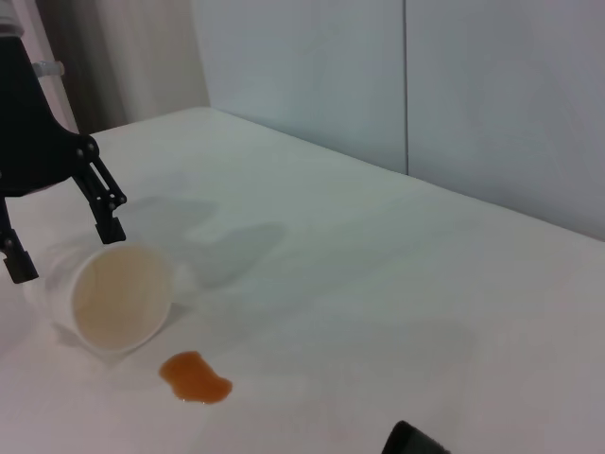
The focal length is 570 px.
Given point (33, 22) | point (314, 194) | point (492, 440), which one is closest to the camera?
point (492, 440)

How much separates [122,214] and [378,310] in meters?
0.306

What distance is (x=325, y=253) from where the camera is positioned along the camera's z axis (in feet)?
1.530

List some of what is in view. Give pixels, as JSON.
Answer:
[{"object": "translucent white plastic cup", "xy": [118, 298]}]

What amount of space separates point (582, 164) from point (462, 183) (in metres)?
0.120

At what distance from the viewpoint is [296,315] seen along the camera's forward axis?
39.8 cm

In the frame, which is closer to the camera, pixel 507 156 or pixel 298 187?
pixel 507 156

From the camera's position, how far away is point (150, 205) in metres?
0.589

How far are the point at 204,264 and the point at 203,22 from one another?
18.49 inches

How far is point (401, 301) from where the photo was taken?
0.400 m

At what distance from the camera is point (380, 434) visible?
300mm

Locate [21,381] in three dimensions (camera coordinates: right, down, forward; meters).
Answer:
(-0.182, 0.097, 0.365)

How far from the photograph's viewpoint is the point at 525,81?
0.448 meters

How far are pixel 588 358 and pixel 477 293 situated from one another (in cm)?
8.4

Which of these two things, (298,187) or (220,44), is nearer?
(298,187)

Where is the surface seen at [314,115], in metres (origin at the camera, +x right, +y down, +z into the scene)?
(0.007, -0.135, 0.683)

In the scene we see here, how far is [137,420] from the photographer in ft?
1.067

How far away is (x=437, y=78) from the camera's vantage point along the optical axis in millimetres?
515
